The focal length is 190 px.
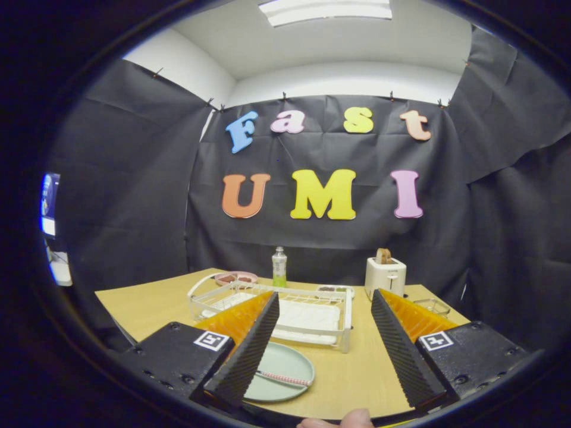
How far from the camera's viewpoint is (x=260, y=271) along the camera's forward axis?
101.6cm

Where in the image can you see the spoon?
(282, 378)

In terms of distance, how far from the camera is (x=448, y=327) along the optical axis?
51mm

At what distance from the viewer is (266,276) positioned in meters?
1.004

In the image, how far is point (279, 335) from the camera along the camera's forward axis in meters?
0.333

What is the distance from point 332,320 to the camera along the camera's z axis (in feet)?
1.407

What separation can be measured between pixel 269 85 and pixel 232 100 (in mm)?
363

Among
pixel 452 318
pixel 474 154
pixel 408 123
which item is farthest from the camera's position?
pixel 408 123

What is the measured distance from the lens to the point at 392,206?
34.91 inches

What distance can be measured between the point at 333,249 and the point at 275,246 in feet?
1.006

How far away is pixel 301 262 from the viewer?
38.04 inches

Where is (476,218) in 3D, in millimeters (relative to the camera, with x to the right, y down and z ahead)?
(987, 17, 630)

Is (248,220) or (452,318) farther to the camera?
(248,220)

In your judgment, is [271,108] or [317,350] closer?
[317,350]

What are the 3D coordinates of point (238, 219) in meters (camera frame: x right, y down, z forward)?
(-0.279, 0.036, 1.099)

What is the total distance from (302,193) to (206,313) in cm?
82.3

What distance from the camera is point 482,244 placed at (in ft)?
1.805

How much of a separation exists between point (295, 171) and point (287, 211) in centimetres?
26.9
